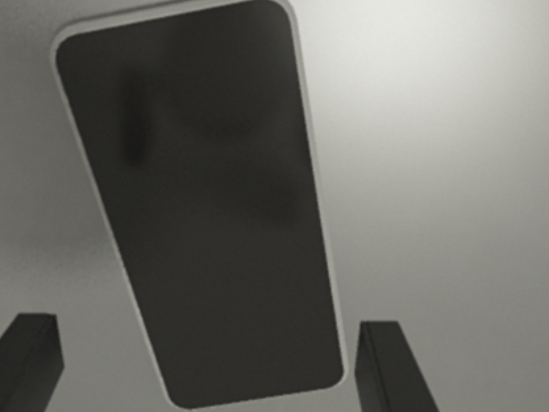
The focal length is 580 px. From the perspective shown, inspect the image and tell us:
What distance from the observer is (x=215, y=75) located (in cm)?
16.3

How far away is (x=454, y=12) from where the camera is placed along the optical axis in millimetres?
166

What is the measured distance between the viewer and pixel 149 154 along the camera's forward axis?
0.565 ft

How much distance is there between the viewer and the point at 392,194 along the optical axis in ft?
0.629

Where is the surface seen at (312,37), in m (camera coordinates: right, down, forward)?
(0.011, -0.049, 0.167)

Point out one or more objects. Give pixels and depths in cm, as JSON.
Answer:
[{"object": "phone", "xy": [211, 192], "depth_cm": 17.9}]

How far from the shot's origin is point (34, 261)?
19.6 centimetres

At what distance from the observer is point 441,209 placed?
0.195 metres

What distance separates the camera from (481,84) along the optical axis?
17.6cm

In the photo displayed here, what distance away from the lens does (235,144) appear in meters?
0.172
